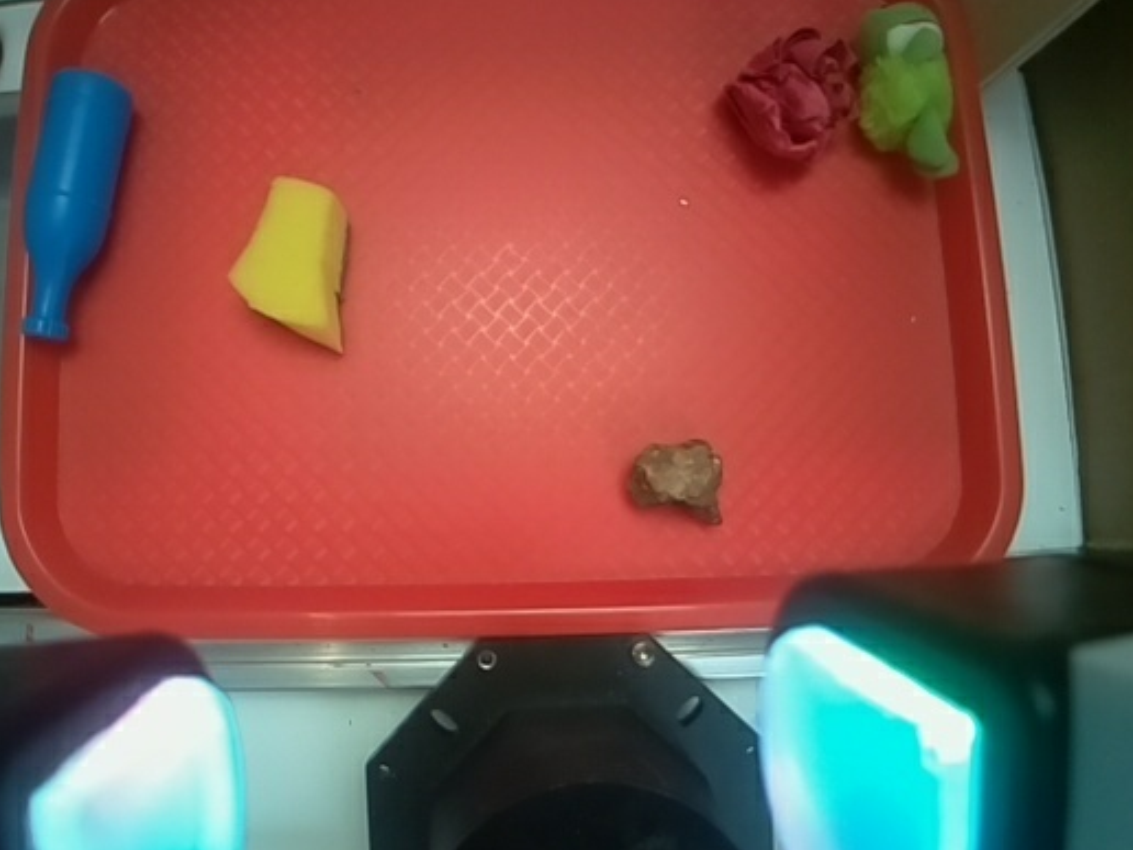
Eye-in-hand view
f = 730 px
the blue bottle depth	27.2 centimetres
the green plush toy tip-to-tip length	6.4 centimetres
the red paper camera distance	27.5 centimetres
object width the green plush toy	3.4 centimetres
